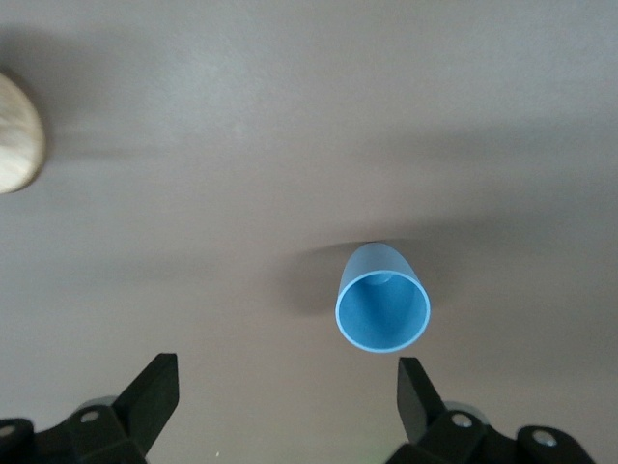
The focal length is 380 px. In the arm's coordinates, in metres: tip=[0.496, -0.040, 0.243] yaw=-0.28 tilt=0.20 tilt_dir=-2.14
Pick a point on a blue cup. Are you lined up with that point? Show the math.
Blue cup: at (382, 309)
Spot straight below the gripper: (315, 229)
Gap right in the image ≈ 0.070 m
Gap up in the image ≈ -0.073 m
Image right, in the arm's axes = (cos(yaw), sin(yaw)) = (cos(-0.28), sin(-0.28)) = (0.961, -0.276)
Image up, in the arm's axes = (-sin(yaw), cos(yaw)) = (0.276, 0.961)
Move = gap right * image right + gap up * image up = 0.070 * (0.961, -0.276) + (-0.073) * (0.276, 0.961) = (0.047, -0.089) m
New position = tip + move = (0.496, -0.040) + (0.047, -0.089) = (0.543, -0.129) m
Length of the move = sqrt(0.047^2 + (-0.089)^2) = 0.101 m
Lined up (within 0.02 m)? 0.101 >= 0.02, so no
